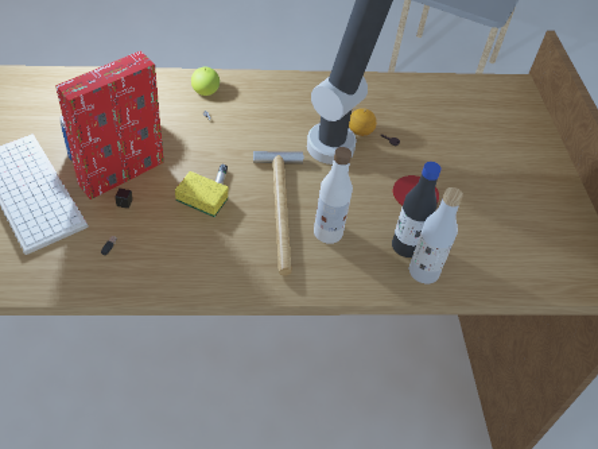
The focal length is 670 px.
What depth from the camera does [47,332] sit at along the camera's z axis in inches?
85.88

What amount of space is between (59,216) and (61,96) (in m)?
0.260

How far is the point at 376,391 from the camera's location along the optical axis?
216.6cm

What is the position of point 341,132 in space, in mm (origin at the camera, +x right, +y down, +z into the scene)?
(92, -200, 1456)

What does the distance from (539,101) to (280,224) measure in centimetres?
78.9

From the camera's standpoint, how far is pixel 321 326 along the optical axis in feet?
7.506

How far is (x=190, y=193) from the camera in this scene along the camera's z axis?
1368 millimetres

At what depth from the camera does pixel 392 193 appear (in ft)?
4.805

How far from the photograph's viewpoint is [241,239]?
53.27 inches

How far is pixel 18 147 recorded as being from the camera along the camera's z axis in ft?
4.695

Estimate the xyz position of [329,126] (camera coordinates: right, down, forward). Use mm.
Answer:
(66, -213, 1441)

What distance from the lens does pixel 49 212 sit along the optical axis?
1.334m

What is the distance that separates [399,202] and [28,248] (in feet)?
2.490

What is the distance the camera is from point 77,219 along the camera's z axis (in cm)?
132.6

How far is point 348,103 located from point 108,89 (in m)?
0.481

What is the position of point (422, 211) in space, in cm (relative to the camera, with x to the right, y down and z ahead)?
(22.6, -2.6, 125.0)

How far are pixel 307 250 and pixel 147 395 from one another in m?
0.996
